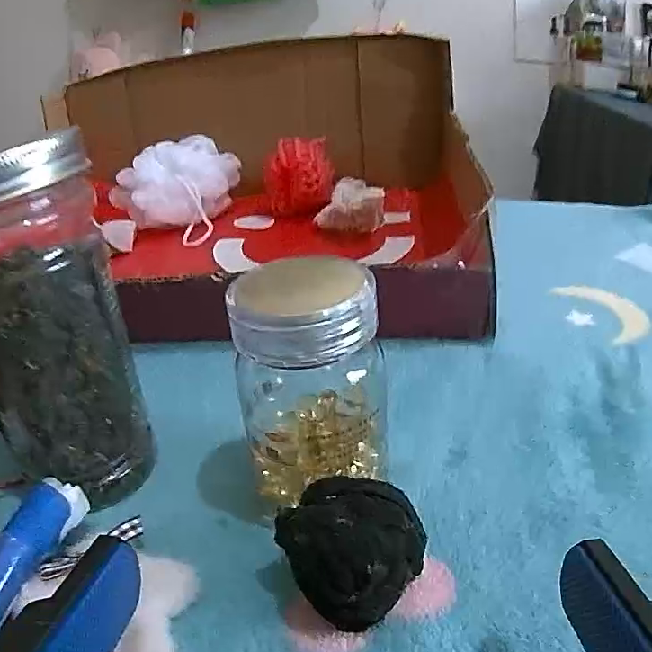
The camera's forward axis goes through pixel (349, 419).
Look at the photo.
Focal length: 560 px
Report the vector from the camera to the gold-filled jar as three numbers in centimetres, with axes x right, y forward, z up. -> [-1.0, 13.4, 1.8]
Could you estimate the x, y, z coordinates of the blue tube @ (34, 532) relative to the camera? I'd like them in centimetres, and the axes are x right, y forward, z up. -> [-9.7, 15.0, -4.4]
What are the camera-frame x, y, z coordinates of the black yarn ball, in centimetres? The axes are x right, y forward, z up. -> [0.2, 13.4, -3.7]
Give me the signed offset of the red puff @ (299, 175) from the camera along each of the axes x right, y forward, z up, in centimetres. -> [-3.5, 38.6, 15.8]
